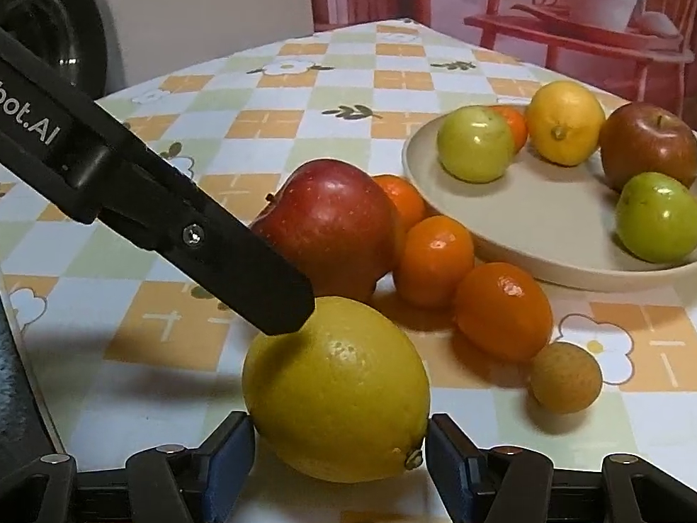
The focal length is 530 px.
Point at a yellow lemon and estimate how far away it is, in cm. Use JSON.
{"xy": [335, 396], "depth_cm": 13.1}
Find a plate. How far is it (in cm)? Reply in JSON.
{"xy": [547, 220], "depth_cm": 27.6}
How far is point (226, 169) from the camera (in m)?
0.34
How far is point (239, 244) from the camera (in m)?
0.12
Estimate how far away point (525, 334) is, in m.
0.19
